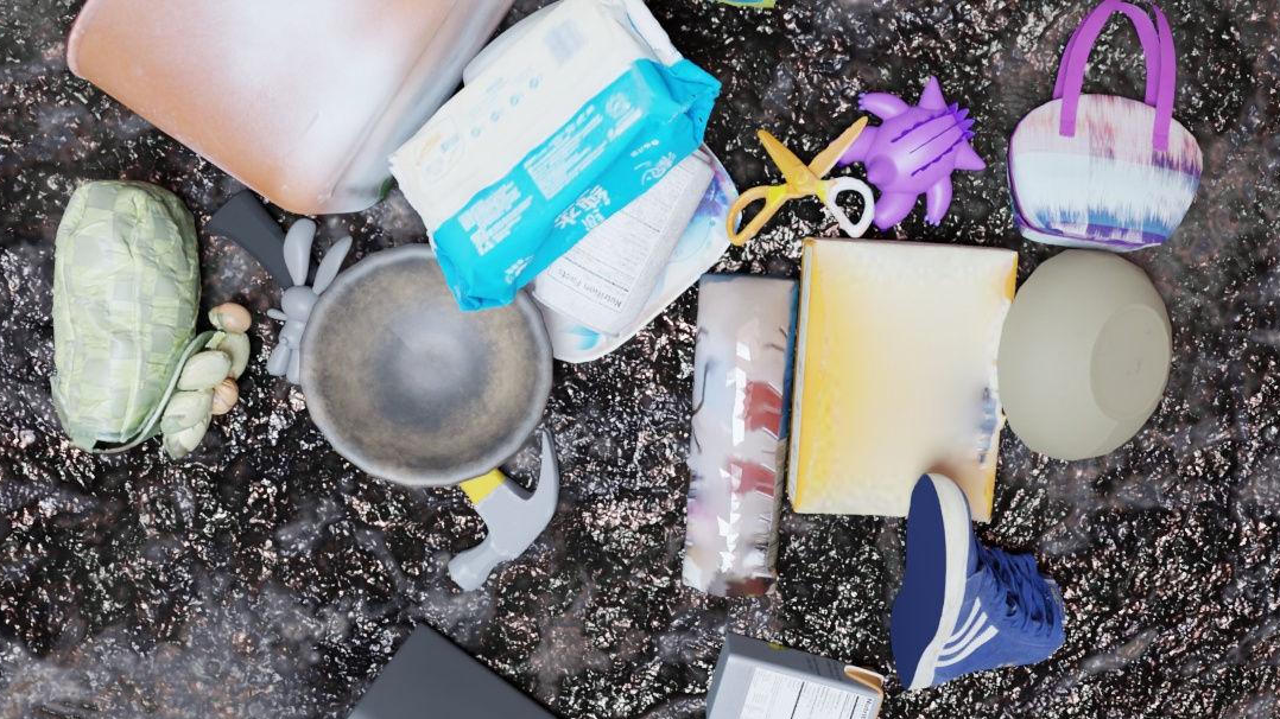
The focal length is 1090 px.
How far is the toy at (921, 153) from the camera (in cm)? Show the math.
Edges: (931, 76), (931, 224)
Physical span parallel to the image plane ≈ 10.3 cm
Apparent span = 224 - 76 = 148 px
Depth = focal length * physical span / apparent span = 1090 * 10.3 / 148 = 75.9 cm
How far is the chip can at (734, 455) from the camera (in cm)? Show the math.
Edges: (749, 275), (728, 596)
Physical span parallel to the image plane ≈ 23.2 cm
Apparent span = sqrt((749 - 728)^2 + (596 - 275)^2) = 322 px
Depth = focal length * physical span / apparent span = 1090 * 23.2 / 322 = 78.5 cm
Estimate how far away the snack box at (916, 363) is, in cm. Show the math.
Edges: (902, 241), (902, 516)
Physical span parallel to the image plane ≈ 19.7 cm
Apparent span = 516 - 241 = 275 px
Depth = focal length * physical span / apparent span = 1090 * 19.7 / 275 = 78.1 cm
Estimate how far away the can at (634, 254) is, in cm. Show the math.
Edges: (542, 306), (710, 166)
Physical span parallel to the image plane ≈ 14.8 cm
Apparent span = sqrt((710 - 542)^2 + (306 - 166)^2) = 219 px
Depth = focal length * physical span / apparent span = 1090 * 14.8 / 219 = 73.7 cm
